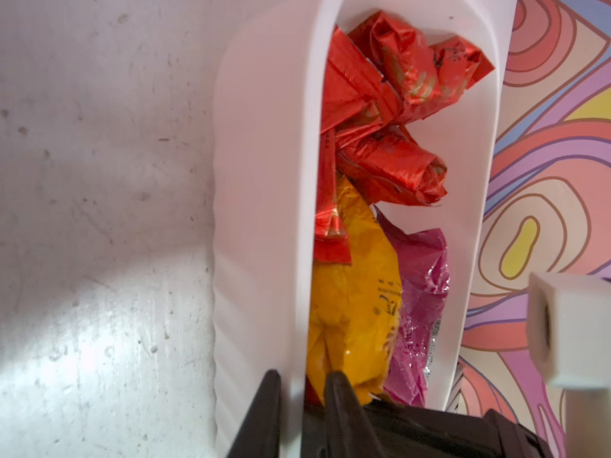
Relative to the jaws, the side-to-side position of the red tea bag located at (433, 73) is 0.06 m right.
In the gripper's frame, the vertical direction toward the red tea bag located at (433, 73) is up.
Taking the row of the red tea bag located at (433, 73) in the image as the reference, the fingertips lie below it.
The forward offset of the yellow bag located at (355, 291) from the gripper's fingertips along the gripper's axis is 0.05 m.
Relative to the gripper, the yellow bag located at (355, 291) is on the right.
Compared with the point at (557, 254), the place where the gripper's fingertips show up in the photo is lower.
